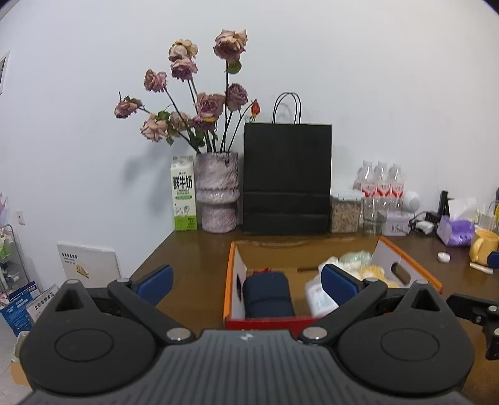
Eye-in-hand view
closer one (the milk carton, the small white cap)	the small white cap
deeper object, the navy roll vs the black paper bag	the black paper bag
the milk carton span across	73 mm
max dimension of the milk carton	237 mm
